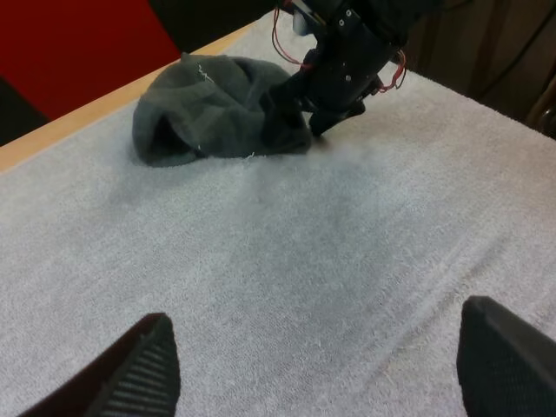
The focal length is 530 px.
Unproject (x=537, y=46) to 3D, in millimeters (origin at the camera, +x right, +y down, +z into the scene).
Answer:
(503, -348, 1080)

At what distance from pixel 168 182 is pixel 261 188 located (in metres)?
0.097

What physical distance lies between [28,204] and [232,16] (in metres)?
0.611

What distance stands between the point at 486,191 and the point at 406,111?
0.143 meters

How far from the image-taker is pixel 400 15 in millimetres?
417

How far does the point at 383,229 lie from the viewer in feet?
1.633

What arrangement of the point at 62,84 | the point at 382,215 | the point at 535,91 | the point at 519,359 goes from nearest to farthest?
the point at 519,359 → the point at 382,215 → the point at 62,84 → the point at 535,91

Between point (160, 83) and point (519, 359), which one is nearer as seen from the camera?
point (519, 359)

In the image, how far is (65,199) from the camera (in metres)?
0.535

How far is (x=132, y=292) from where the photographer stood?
45.9 centimetres

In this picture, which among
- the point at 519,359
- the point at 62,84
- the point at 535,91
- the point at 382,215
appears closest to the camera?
the point at 519,359

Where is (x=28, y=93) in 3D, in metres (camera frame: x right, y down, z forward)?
(-0.409, -0.196, 0.838)

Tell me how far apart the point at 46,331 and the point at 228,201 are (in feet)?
0.647

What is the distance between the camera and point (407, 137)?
0.584 meters

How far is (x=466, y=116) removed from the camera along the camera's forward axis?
0.604m

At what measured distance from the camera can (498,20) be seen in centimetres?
110.1

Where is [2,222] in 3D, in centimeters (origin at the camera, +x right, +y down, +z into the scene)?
(-27.7, 0.5, 51.6)

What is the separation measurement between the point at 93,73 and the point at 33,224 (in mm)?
454

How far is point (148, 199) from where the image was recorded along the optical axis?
1.745ft

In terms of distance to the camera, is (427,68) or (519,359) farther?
(427,68)

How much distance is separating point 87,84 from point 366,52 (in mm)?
606

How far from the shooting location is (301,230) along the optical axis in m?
0.499

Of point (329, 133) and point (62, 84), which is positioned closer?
point (329, 133)
